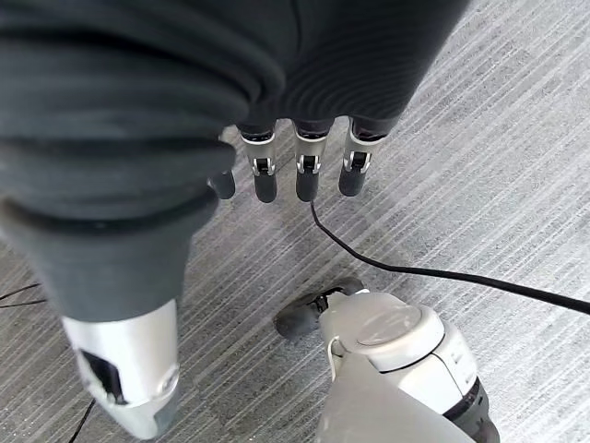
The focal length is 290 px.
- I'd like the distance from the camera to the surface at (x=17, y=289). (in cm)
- Roughly 64 cm.
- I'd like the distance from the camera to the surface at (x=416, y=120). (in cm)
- Roughly 55 cm.
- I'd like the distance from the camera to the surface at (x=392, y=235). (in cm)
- Roughly 55 cm.
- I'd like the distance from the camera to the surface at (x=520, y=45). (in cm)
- Roughly 53 cm.
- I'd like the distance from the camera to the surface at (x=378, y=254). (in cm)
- Roughly 55 cm.
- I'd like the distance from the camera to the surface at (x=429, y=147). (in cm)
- Roughly 55 cm.
